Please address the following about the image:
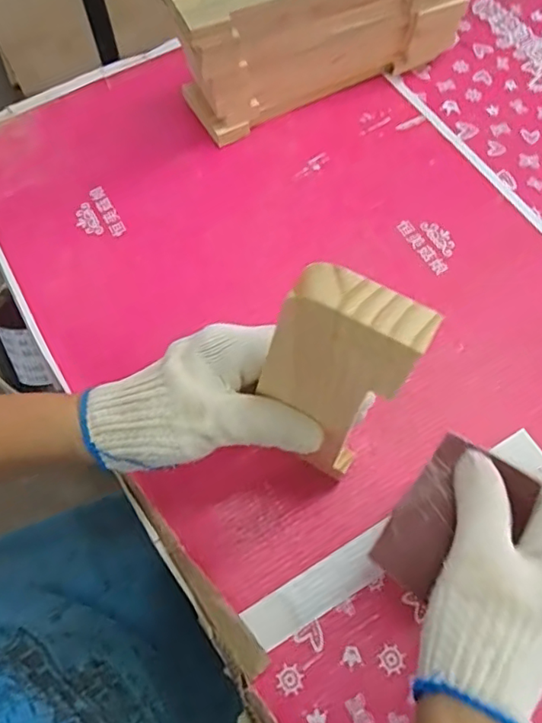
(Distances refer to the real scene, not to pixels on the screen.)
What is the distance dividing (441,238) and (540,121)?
0.164 meters

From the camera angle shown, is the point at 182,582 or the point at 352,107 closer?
the point at 182,582

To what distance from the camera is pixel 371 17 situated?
0.461 m

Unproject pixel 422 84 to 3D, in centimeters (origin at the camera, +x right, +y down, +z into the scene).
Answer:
(14.6, -26.9, 53.7)

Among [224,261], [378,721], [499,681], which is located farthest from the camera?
[224,261]

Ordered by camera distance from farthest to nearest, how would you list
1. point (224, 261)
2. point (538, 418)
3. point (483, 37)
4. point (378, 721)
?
point (483, 37) > point (224, 261) > point (538, 418) > point (378, 721)

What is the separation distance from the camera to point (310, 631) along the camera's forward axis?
36.8 centimetres

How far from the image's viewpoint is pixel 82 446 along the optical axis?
1.021ft

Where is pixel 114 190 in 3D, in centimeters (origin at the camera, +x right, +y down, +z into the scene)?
(-14.3, -15.6, 50.4)

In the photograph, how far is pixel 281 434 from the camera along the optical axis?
30.5 cm

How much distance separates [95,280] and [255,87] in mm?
218

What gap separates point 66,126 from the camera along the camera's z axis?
0.532 m

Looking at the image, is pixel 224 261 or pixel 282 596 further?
pixel 224 261

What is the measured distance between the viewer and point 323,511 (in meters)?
0.401

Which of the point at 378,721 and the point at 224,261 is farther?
the point at 224,261

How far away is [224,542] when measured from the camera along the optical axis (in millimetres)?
393

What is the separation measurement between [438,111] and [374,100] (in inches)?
2.41

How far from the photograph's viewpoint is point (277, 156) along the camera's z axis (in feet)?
1.670

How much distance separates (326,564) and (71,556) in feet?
0.746

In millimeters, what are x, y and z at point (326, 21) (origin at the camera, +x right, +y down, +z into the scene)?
(45, -278, 449)

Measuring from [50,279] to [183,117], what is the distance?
7.89 inches

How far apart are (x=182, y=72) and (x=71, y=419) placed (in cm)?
39.8

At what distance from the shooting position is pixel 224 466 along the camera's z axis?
41.0 centimetres
